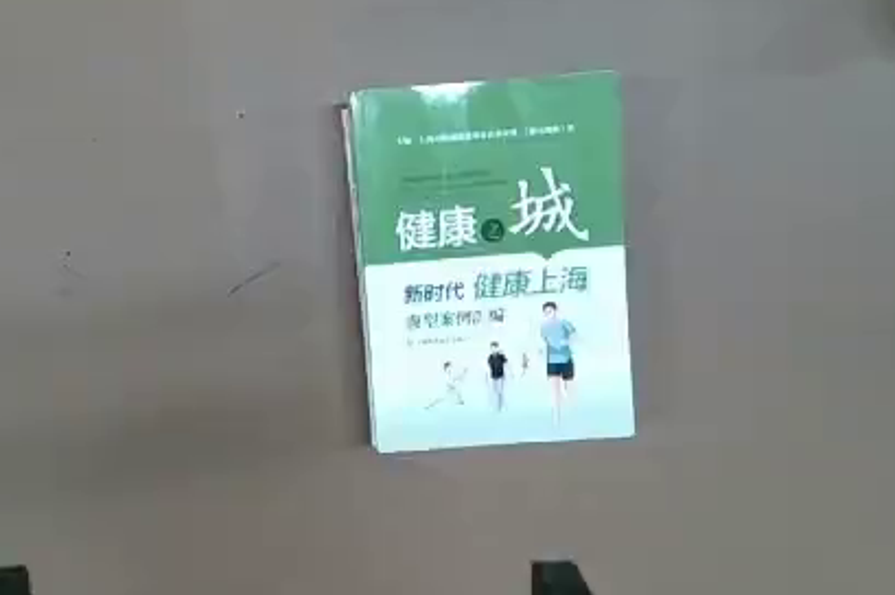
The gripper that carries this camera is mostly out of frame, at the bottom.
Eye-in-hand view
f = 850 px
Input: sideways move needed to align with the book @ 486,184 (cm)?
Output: That's 10.5 cm right.
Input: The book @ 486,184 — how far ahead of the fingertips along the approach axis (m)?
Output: That'd be 0.404 m.
